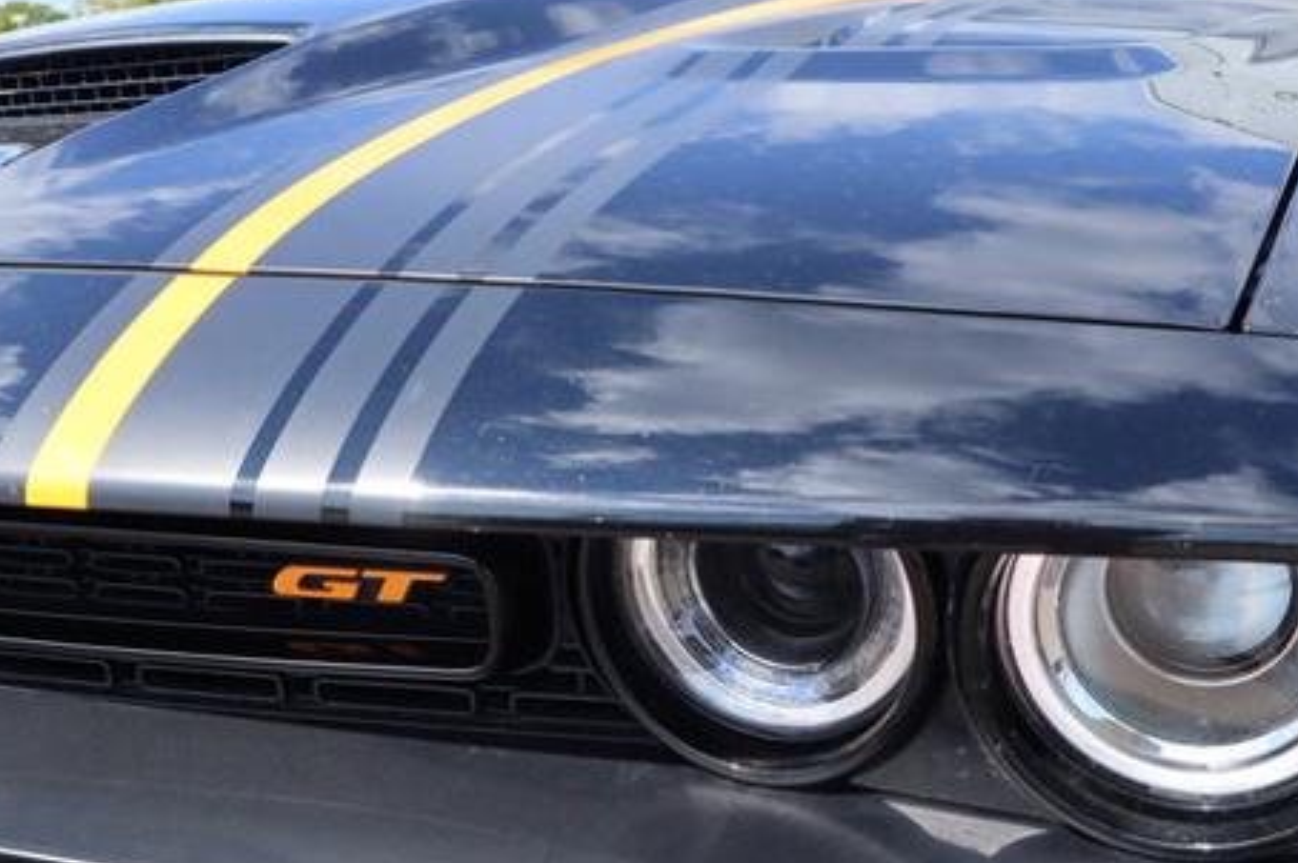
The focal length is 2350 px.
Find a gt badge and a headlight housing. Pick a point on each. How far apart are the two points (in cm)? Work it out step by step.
Gt badge: pixel (355, 584), depth ≈ 121.9 cm
Headlight housing: pixel (1196, 692), depth ≈ 114.6 cm
Difference across the image ≈ 42.2 cm
Depth difference = 121.9 − 114.6 = 7.3 cm
Straight-line distance = √(difference across the image² + depth difference²) = √(42.2² + 7.3²) = 42.8 cm
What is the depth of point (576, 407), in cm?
110.2
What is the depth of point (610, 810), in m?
1.19
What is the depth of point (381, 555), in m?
1.21
